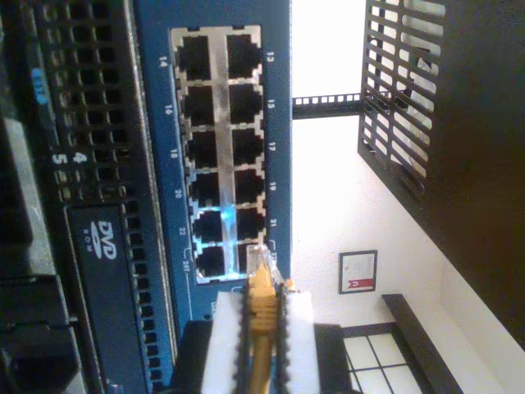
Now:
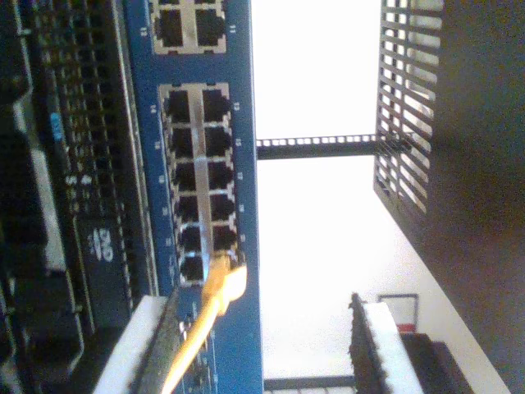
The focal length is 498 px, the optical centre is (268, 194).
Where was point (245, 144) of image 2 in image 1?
[280, 105]
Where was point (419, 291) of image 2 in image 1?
[378, 247]
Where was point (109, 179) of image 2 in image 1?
[110, 156]
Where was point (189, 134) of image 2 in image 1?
[209, 94]
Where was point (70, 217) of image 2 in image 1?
[60, 207]
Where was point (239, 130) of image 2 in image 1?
[272, 88]
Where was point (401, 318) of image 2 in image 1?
[360, 274]
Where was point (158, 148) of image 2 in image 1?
[170, 113]
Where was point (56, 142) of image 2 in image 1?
[39, 107]
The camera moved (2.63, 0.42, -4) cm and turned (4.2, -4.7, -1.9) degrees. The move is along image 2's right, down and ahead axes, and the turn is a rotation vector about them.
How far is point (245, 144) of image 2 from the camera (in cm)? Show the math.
In image 1: (280, 105)
Lens distortion: small
Without the rotation = (280, 105) rotated by (-4.2, 4.7, 1.9) degrees = (323, 143)
Shift in x = 323 - 245 = 78 px
Pixels from centre = 323 - 268 = 55 px
Depth = (focal length × move right - pixels from centre × move ahead) / shift = (498 × 2.63 - 55 × (-4)) / 78 = (1309.74 - (-220)) / 78 = 1529.74 / 78 = 19.6 cm
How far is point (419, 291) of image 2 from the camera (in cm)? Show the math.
In image 1: (378, 247)
Lens distortion: small
Without the rotation = (378, 247) rotated by (-4.2, 4.7, 1.9) degrees = (421, 290)
Shift in x = 421 - 419 = 2 px, too small to triangulate
Depth by eye ≈ 386.7 cm
